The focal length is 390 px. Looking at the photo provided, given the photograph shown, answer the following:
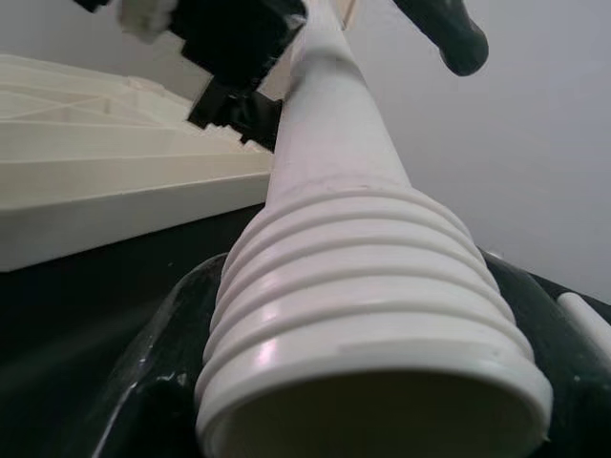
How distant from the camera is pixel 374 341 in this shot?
4.7 cm

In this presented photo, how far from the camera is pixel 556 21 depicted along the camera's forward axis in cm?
48.1

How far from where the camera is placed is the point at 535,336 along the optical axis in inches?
2.47

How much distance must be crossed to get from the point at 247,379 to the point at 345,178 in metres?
0.035

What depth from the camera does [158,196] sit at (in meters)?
0.225

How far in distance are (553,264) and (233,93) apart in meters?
0.512

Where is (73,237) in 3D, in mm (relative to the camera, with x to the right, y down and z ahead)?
(-111, 6, 184)

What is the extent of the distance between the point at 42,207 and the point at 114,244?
5.1 cm

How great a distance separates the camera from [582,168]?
488mm

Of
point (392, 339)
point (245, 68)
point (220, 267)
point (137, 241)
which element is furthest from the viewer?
point (137, 241)

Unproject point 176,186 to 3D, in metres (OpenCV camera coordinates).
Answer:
(-0.079, -0.023, 0.234)

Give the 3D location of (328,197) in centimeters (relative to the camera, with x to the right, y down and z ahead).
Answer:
(0.4, -0.4, 6.1)

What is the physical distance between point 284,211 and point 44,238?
157mm

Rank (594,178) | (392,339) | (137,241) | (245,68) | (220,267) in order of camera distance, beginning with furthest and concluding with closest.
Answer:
(594,178) > (137,241) > (245,68) > (220,267) > (392,339)

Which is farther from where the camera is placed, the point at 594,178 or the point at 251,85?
the point at 594,178

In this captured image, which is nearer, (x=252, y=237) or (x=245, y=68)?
(x=252, y=237)

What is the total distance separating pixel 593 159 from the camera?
482 mm

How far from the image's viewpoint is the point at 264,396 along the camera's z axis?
0.201 feet

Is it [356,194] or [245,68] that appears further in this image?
[245,68]

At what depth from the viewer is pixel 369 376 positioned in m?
0.062

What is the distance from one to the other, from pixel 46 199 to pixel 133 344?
137 mm

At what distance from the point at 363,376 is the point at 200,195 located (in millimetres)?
217

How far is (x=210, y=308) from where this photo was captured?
0.219 ft
